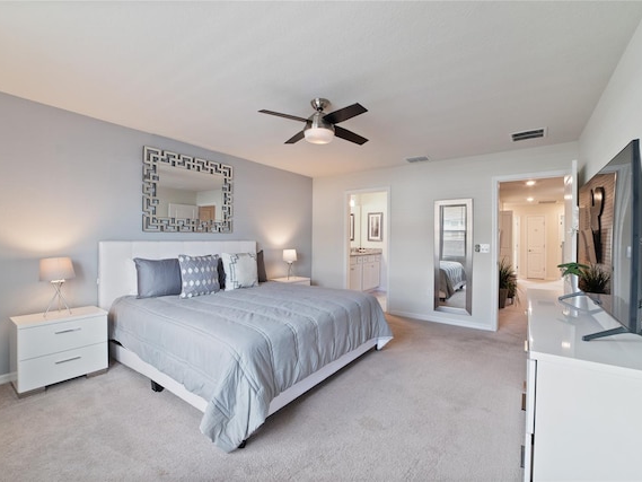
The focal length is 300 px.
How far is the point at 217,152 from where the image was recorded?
4.26 meters

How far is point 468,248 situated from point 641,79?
2.99 metres

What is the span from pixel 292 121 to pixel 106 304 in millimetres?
2725

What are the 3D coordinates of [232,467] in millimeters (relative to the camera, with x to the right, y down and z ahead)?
(-503, 1294, 1702)

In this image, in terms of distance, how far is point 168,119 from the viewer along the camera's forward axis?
3.12m

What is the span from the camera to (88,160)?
3.10m

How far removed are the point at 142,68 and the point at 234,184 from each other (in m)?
2.36

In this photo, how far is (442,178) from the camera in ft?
15.3

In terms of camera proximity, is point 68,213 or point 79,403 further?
point 68,213

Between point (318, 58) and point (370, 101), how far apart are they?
0.76 metres

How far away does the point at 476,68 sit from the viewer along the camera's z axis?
2.15 meters

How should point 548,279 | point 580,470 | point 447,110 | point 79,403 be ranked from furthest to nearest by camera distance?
1. point 548,279
2. point 447,110
3. point 79,403
4. point 580,470

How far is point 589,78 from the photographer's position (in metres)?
2.25

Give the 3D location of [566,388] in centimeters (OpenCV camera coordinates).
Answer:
(90, 54, 110)

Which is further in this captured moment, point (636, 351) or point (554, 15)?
point (554, 15)

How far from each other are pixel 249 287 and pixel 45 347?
195 cm

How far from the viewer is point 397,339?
3877 millimetres

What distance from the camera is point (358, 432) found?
2.02 meters

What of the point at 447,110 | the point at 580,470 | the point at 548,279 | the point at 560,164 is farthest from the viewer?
the point at 548,279

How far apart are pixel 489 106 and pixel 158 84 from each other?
9.48 feet

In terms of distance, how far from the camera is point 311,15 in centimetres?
166

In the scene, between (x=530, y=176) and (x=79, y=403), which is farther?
(x=530, y=176)

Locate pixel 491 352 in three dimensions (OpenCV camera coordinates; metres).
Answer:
(1.95, 1.28, 3.43)
